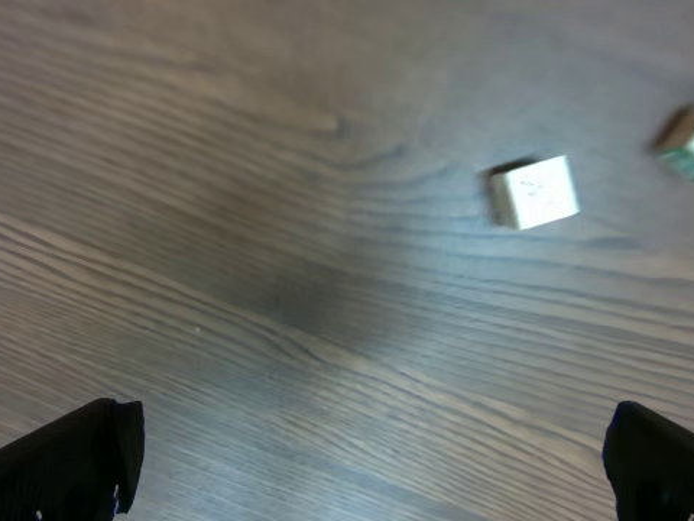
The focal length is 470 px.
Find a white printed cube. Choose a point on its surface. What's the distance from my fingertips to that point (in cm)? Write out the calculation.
Where the fingertips would meet: pixel (351, 428), depth ≈ 9.5 cm
White printed cube: pixel (532, 188), depth ≈ 23.8 cm
Forward = object depth - fingertip depth = 23.8 - 9.5 = 14.3 cm
Right of the fingertips ≈ 9.1 cm
Down from the fingertips ≈ -7.1 cm
Straight-line distance = √(forward² + right² + down²) = √(14.3² + 9.1² + (-7.1)²) = 18.4 cm
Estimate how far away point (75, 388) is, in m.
0.284
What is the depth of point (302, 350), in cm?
28.0
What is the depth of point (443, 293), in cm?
27.6
